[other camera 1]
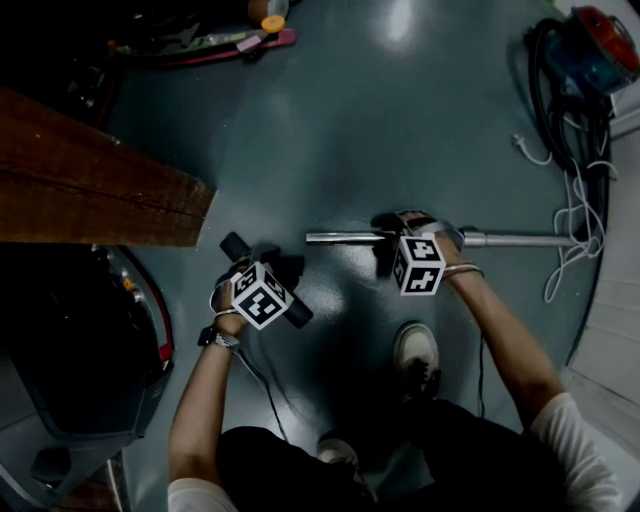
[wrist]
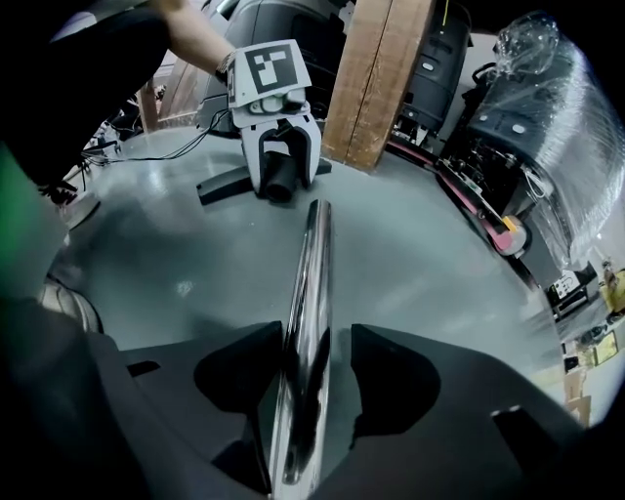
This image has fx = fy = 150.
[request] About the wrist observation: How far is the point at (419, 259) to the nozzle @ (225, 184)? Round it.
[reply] about 12 inches
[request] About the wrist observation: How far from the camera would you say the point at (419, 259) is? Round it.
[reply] about 7 inches
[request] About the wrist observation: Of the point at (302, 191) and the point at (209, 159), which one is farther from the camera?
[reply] the point at (209, 159)
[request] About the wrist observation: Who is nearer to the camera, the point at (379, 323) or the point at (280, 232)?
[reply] the point at (379, 323)
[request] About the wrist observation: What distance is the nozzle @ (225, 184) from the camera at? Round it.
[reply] about 7 inches
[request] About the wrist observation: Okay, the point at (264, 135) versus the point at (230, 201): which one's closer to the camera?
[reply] the point at (264, 135)
